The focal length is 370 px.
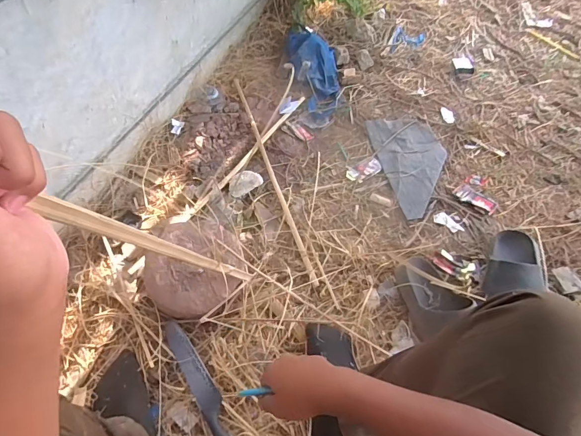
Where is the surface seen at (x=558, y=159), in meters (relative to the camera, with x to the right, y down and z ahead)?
(0.745, -0.166, 1.093)

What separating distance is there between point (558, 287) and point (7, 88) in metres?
1.15

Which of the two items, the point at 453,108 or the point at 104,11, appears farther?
the point at 453,108

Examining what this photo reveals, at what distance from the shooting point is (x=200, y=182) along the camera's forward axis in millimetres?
1008

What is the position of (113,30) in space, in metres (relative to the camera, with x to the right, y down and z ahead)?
(-0.388, -0.411, 0.778)

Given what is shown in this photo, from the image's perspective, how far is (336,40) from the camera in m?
1.43

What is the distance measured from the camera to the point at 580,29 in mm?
1466

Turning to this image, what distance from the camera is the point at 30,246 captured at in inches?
6.35

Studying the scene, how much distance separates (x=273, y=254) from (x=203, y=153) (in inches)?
15.21

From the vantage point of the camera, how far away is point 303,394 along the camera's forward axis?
1.439ft

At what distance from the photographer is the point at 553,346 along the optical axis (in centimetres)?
40.2

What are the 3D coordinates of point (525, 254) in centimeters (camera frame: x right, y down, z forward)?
(51.7, 7.9, 86.8)

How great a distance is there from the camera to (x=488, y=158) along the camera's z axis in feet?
3.66

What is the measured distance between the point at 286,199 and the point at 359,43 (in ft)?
2.59

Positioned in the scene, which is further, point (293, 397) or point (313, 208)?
point (313, 208)

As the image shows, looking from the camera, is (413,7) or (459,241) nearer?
(459,241)

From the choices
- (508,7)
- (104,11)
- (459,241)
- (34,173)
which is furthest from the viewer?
(508,7)

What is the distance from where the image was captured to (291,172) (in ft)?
3.51

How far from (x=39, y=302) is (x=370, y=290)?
771 millimetres

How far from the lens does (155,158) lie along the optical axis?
3.371ft

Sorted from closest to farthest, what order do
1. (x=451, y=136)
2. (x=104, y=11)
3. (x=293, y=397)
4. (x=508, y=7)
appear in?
(x=293, y=397)
(x=104, y=11)
(x=451, y=136)
(x=508, y=7)

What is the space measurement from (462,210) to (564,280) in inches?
10.24

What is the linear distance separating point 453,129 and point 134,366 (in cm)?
109.0
